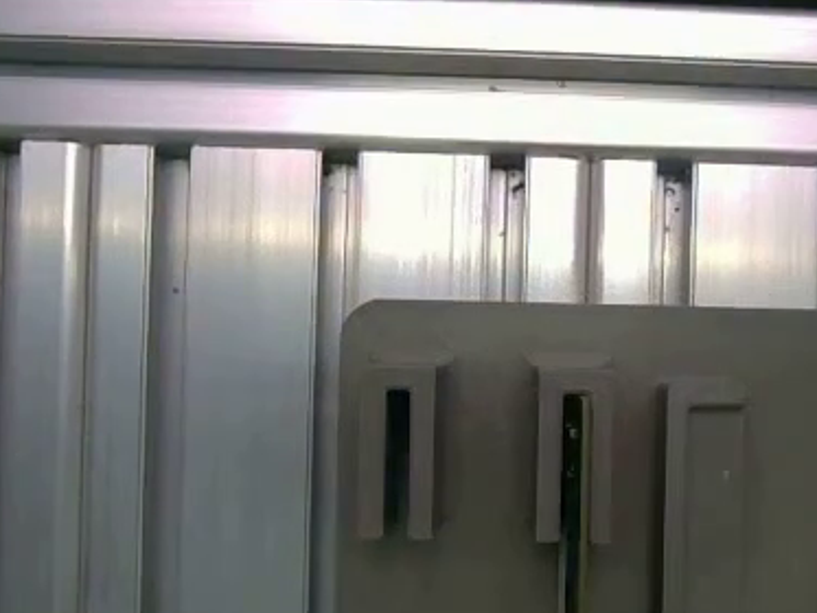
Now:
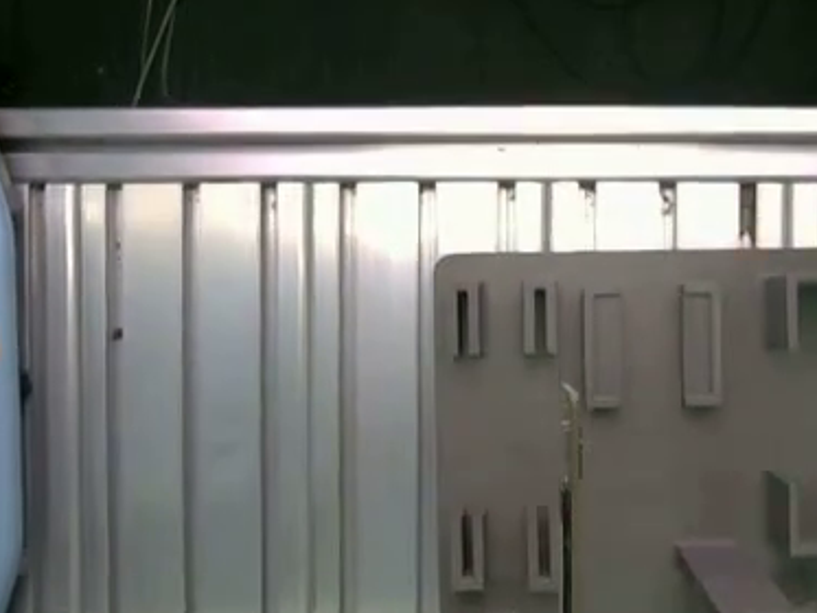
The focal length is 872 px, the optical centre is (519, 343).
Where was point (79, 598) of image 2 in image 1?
out of view
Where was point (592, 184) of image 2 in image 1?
[683, 167]
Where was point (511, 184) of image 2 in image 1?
[517, 160]
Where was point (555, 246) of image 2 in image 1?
[604, 290]
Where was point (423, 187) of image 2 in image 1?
[332, 160]
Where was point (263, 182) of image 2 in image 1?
out of view
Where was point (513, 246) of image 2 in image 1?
[517, 286]
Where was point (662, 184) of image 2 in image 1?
out of view
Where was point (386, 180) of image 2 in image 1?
[251, 143]
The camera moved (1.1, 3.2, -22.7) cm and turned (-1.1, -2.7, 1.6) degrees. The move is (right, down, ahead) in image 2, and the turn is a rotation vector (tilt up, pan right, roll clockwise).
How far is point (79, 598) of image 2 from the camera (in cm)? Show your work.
Same point in image 1: out of view, so can't triangulate
Depth ≈ 44.2 cm
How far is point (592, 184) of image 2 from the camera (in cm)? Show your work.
Same point in image 1: (683, 167)
Lens distortion: small
Without the rotation = (683, 167) rotated by (1.1, 2.7, -1.6) degrees = (721, 142)
Parallax in x = 721 − 592 = 129 px
Pixels from centre = 721 − 519 = 202 px
Depth = (focal length × move right − pixels from centre × move ahead) ÷ parallax = (872 × 1.1 − 202 × (-22.7)) ÷ 129 = (959.2 − (-4585.4)) ÷ 129 = 5544.6 ÷ 129 = 43.0 cm
